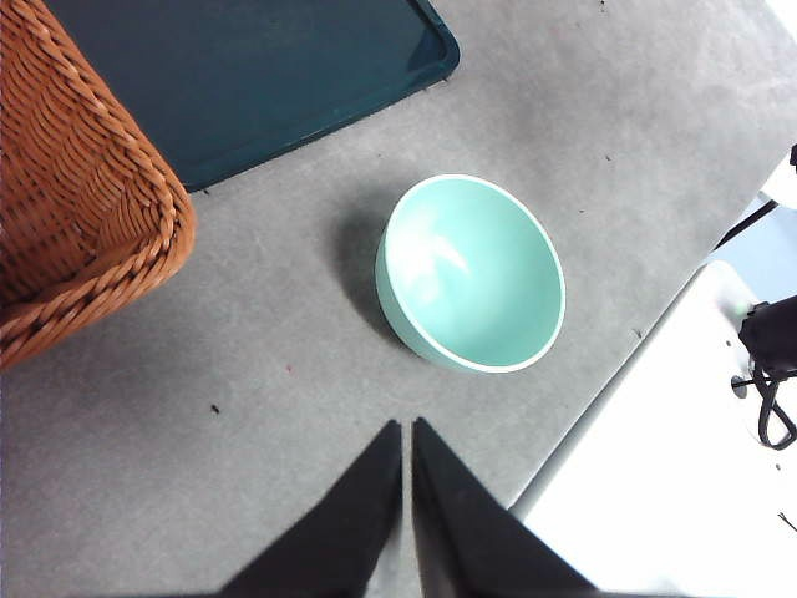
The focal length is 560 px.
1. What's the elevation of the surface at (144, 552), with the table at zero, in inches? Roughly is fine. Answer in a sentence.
Its height is 0 inches.
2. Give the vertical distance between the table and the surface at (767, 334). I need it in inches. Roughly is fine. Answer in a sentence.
It's 1 inch up.
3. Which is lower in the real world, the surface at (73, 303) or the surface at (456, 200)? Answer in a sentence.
The surface at (456, 200) is lower.
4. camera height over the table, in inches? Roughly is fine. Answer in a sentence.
The camera is at 12 inches.
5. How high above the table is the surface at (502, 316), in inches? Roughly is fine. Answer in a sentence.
It's 1 inch up.
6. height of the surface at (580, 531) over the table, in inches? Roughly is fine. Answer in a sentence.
Its height is 0 inches.
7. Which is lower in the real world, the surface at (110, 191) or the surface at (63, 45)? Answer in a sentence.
The surface at (110, 191) is lower.
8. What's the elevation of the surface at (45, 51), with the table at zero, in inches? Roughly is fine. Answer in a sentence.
It's 2 inches up.
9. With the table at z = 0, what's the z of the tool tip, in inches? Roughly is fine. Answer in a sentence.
The drop is 7 inches.
